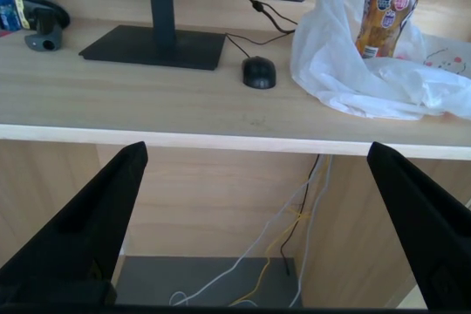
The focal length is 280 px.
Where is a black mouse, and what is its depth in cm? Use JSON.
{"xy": [259, 68], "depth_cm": 41.3}
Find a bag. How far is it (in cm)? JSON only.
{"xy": [437, 79], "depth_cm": 30.1}
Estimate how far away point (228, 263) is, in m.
1.143
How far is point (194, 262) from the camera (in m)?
1.144
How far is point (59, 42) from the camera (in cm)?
47.6
